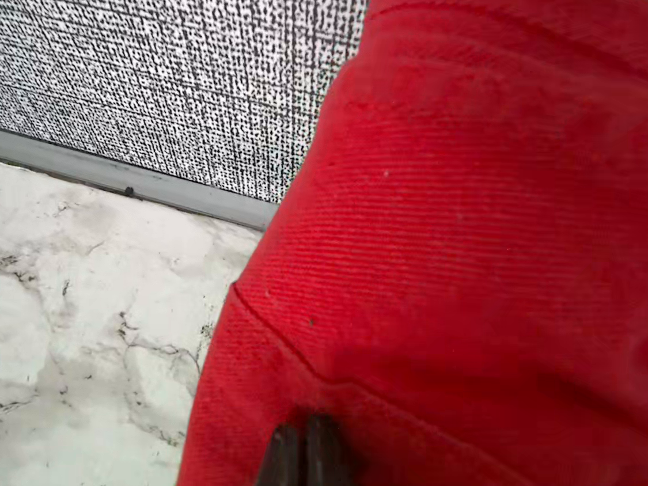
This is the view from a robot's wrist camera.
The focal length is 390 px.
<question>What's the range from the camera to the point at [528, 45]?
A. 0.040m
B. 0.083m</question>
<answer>B</answer>
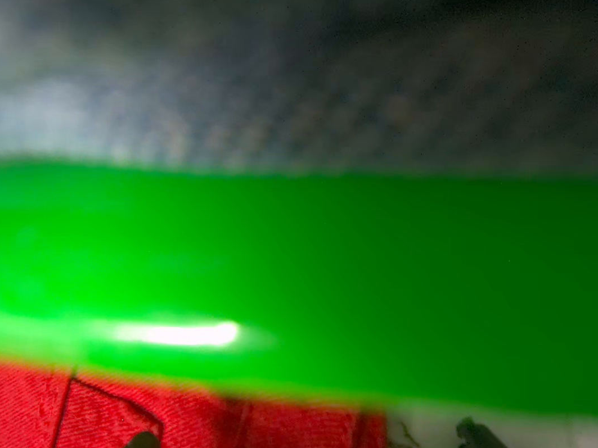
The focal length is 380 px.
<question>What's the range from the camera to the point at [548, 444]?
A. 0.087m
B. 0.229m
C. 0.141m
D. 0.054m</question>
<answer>A</answer>
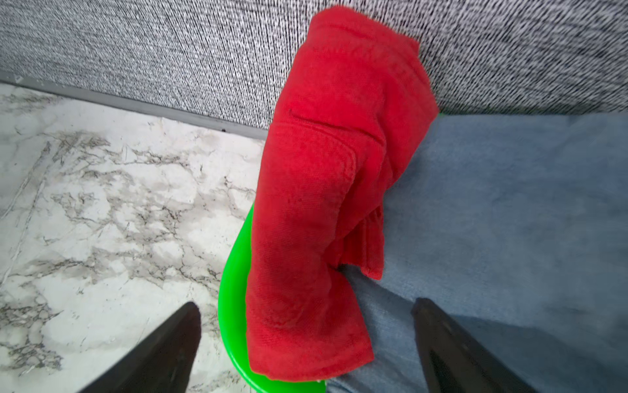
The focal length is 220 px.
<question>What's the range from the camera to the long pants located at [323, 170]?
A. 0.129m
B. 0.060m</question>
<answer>A</answer>
